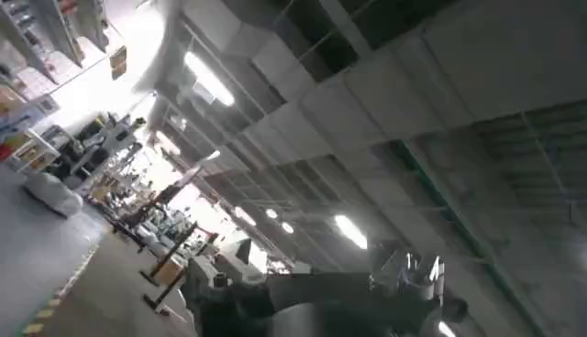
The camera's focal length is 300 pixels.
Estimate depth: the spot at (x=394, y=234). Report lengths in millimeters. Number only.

6640

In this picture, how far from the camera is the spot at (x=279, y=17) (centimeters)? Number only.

465.6

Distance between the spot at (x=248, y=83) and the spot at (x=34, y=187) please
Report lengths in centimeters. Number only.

390.2

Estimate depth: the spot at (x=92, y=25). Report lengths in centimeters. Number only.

332.9

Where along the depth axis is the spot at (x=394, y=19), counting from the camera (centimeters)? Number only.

347.1

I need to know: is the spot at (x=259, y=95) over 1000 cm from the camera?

No

